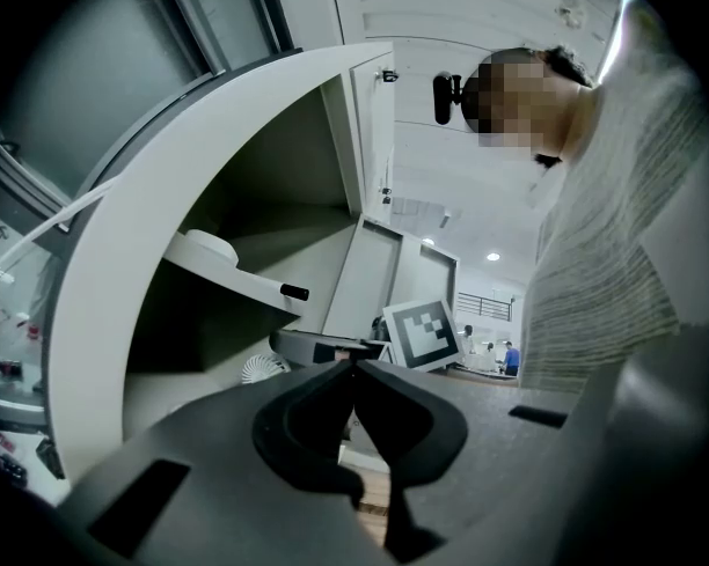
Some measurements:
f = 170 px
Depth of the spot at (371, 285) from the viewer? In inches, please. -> 12.9 in
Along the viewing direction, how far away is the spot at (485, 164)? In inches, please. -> 48.2 in
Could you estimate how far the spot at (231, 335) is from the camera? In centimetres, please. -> 31.0 cm
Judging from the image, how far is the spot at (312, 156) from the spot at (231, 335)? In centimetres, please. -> 38.0 cm
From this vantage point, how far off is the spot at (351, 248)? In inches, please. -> 13.0 in
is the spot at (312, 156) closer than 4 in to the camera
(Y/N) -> N
